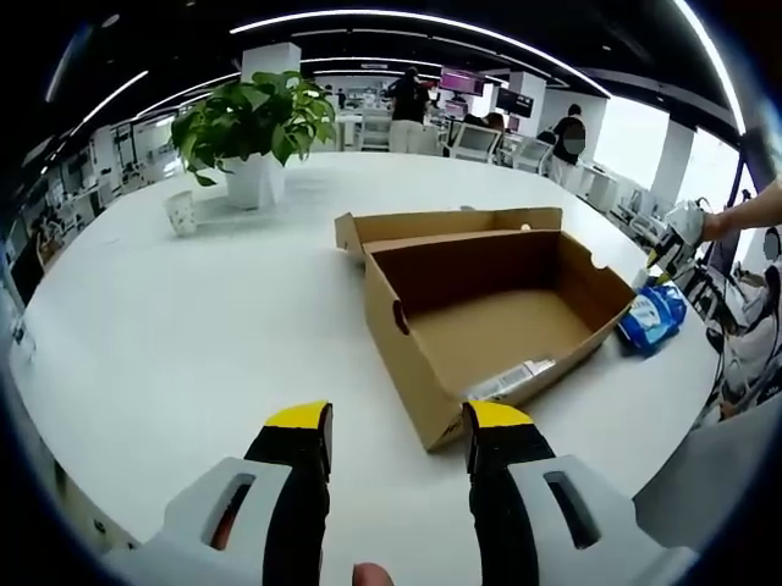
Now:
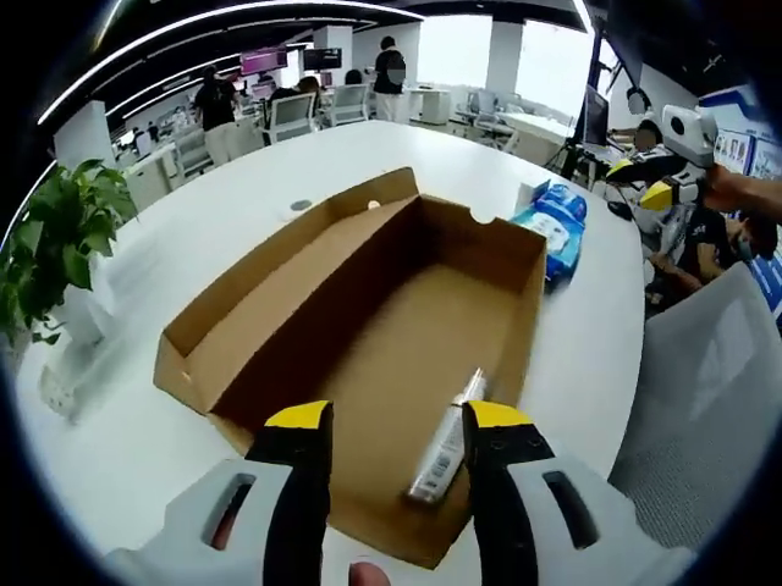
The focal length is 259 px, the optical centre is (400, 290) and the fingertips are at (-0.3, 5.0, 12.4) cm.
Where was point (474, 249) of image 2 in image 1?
[583, 290]
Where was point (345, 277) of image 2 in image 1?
[485, 253]
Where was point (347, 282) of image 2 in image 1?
[485, 259]
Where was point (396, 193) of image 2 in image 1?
[544, 224]
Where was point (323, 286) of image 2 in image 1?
[469, 242]
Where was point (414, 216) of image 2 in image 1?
[551, 245]
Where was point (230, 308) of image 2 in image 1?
[392, 238]
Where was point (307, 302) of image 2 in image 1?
[454, 243]
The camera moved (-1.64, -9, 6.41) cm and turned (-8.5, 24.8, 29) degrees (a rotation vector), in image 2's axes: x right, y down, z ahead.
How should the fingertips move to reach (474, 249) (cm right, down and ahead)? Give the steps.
Same point in image 1: (583, 290)
Lens distortion: too large to triangulate
Depth ≈ 29.3 cm
Right of the camera ≈ 8.8 cm
Down from the camera ≈ -4.9 cm
Offset = (right, down, depth) - fingertips = (8.8, -4.9, 29.3) - (-0.3, 5.0, 12.4) = (9.1, -9.9, 16.9) cm
Would the fingertips close on that exact spot? no
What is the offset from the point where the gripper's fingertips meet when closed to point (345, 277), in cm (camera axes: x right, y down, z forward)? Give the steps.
Same point in image 1: (485, 253)
Lens distortion: too large to triangulate
Depth ≈ 21.4 cm
Right of the camera = (x - centre x) · depth / focal length = (345 - 400) · 21.4 / 259 = -4.5 cm
Down from the camera = (y - centre y) · depth / focal length = (277 - 290) · 21.4 / 259 = -1.1 cm
Offset = (right, down, depth) - fingertips = (-4.5, -1.1, 21.4) - (-0.3, 5.0, 12.4) = (-4.2, -6.1, 9.0) cm
Would the fingertips close on that exact spot? no
